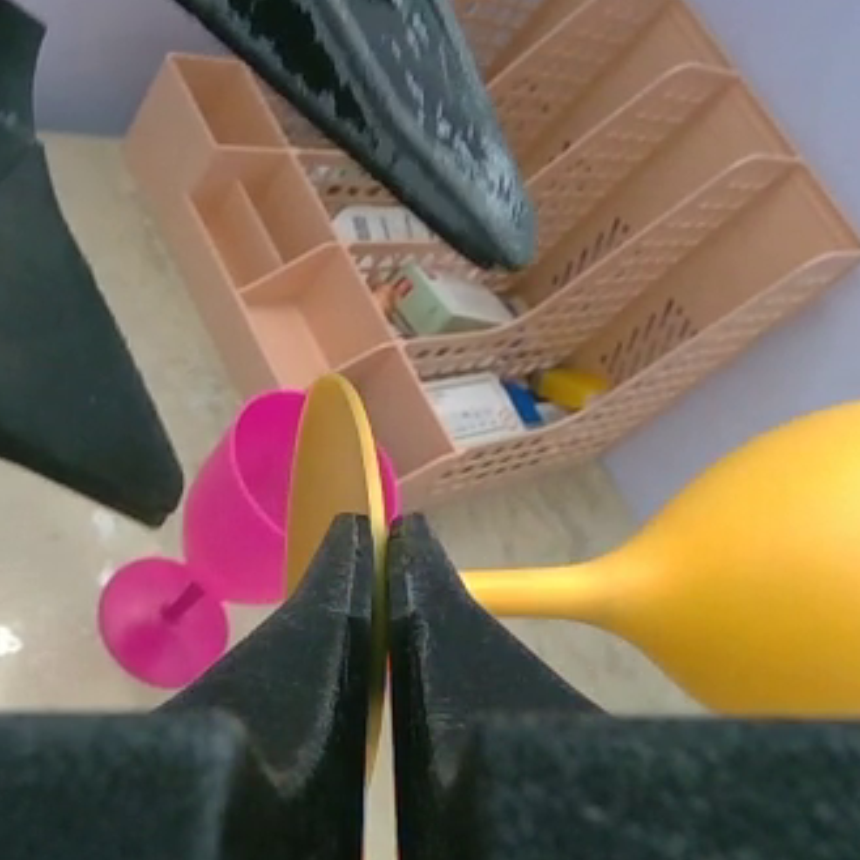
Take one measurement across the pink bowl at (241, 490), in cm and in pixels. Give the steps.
Actual size ≈ 9.2 cm
Opposite edges: (228, 601), (250, 400)
Size in the image = sqrt((250 - 228)^2 + (601 - 400)^2) = 202 px
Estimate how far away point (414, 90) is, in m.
0.125
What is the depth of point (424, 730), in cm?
7.5
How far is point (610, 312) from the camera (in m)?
0.801
